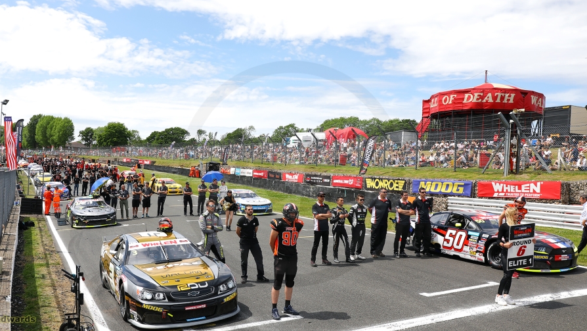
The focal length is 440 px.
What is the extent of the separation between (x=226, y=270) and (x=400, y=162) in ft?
62.1

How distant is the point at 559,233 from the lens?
14252 mm

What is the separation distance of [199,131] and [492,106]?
2593 cm

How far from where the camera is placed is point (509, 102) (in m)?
33.5

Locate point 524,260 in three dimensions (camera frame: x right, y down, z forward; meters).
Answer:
(4.09, 1.67, 7.82)

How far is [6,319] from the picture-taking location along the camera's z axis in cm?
586

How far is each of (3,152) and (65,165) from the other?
10.2m

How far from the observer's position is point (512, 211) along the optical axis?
25.5ft

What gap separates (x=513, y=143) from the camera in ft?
62.0

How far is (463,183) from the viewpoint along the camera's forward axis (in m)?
18.2

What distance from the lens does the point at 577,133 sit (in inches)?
703

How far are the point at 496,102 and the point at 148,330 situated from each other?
108 feet

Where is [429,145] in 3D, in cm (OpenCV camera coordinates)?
(712, -106, 2330)

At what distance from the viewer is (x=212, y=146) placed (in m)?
43.9

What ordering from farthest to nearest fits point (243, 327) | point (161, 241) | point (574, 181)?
point (574, 181) → point (161, 241) → point (243, 327)

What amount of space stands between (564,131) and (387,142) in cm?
989

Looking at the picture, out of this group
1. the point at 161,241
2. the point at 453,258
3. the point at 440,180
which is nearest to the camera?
the point at 161,241

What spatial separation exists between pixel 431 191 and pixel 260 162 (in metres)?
19.6

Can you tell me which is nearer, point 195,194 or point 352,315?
point 352,315

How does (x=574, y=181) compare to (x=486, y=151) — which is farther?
(x=486, y=151)

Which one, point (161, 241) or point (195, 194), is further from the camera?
point (195, 194)

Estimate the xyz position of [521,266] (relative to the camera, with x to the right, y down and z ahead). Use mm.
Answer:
(4007, 1778, 7759)

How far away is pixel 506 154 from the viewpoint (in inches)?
756
